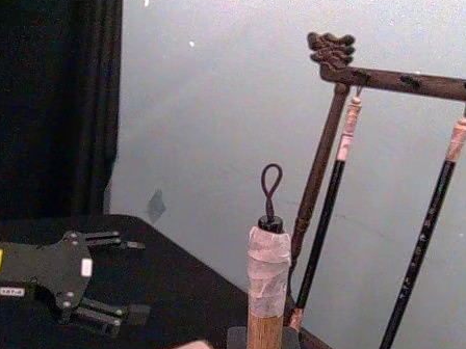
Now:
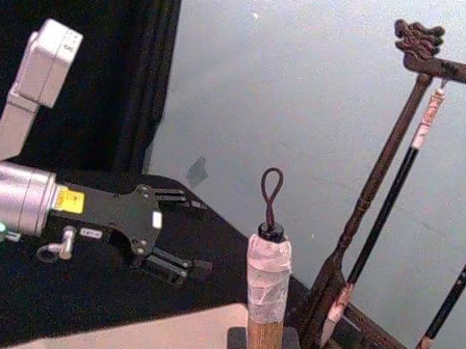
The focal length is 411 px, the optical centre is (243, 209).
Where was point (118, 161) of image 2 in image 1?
[76, 204]
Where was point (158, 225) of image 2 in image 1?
[88, 273]
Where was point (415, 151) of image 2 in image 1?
[342, 163]
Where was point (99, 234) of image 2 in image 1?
[21, 291]
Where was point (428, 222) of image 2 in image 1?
[381, 231]
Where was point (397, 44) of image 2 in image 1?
[312, 56]
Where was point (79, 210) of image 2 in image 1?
out of view
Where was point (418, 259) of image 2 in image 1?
[377, 270]
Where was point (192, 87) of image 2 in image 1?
[141, 121]
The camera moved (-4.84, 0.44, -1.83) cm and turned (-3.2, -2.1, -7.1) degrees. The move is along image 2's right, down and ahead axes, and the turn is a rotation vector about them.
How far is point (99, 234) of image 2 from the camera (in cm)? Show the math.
In image 1: (21, 291)
Lens distortion: small
Without the rotation = (21, 291) rotated by (3.2, 2.1, 7.1) degrees = (35, 240)
Disparity in x = 35 - 99 = -64 px
Pixels from centre = 35 - 243 = -208 px
Depth = (focal length × move right - pixels from centre × move ahead) / disparity = (411 × (-4.84) - (-208) × (-1.83)) / (-64) = (-1989.24 - 380.64) / (-64) = -2369.88 / (-64) = 37.0 cm
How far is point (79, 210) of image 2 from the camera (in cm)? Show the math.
In image 1: out of view, so can't triangulate
Estimated depth ≈ 35.6 cm
